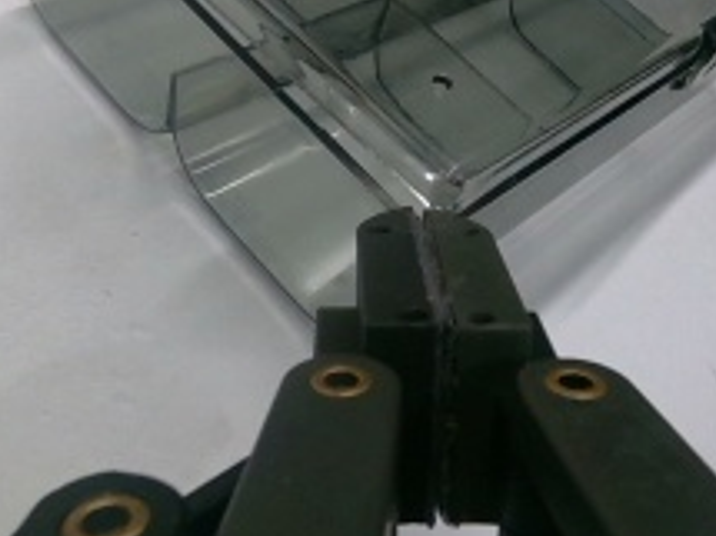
- Estimate depth: point 691,44.
A. 33.3 centimetres
B. 15.7 centimetres
- B
- Which one's further back, point 328,228 or point 654,134?
A. point 654,134
B. point 328,228
- A
- Point 691,44 to point 654,467, how far?
A. 19.2 centimetres
B. 12.5 centimetres
C. 29.5 centimetres
D. 8.1 centimetres
- B
- For this image, determine the depth of point 24,271.
A. 59.7 centimetres
B. 13.9 centimetres
C. 6.7 centimetres
D. 28.8 centimetres
- B
- Along the viewing direction, how far away is point 254,274?
A. 3.5 centimetres
B. 15.3 centimetres
C. 7.3 centimetres
- B
